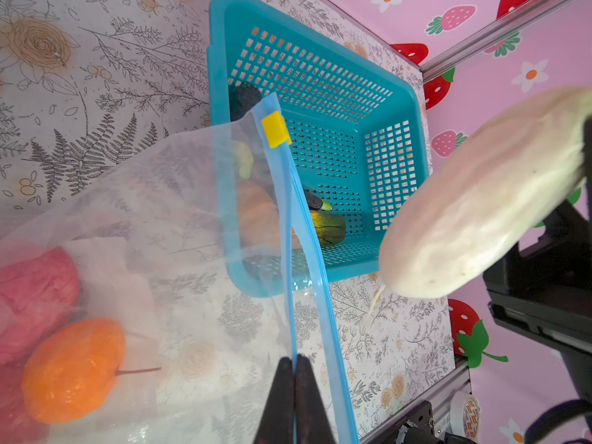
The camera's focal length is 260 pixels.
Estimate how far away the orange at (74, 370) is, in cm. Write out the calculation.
Real size ~ 5.9 cm
Endpoints: (56, 333), (94, 410)
Size in the image = sqrt((94 - 56)**2 + (410 - 333)**2) = 86 px
Distance = focal length * real size / size in the image = 260 * 5.9 / 86 = 17.8 cm
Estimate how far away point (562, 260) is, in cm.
16.0
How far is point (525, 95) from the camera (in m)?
0.587
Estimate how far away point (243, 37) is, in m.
0.275
